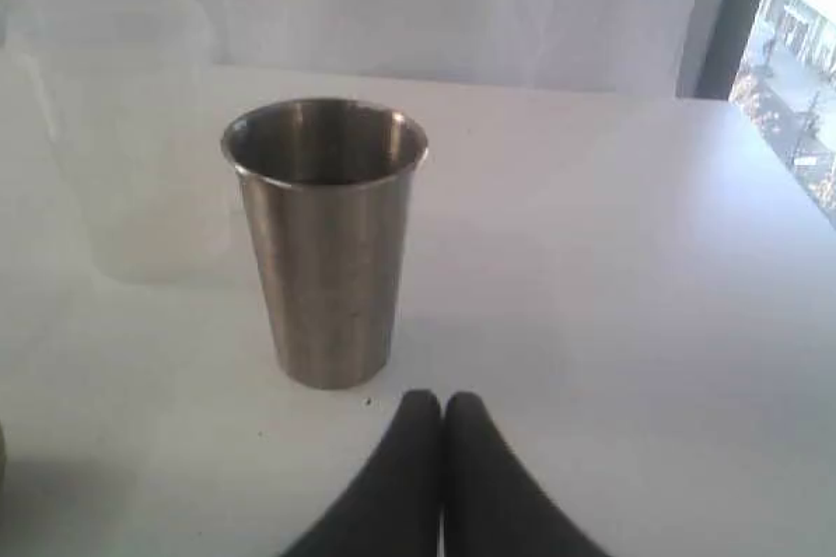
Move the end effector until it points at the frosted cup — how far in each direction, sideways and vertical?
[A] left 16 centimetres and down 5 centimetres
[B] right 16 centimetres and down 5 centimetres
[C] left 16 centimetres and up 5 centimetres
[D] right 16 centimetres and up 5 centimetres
C

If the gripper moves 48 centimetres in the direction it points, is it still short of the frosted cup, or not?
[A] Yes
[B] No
B

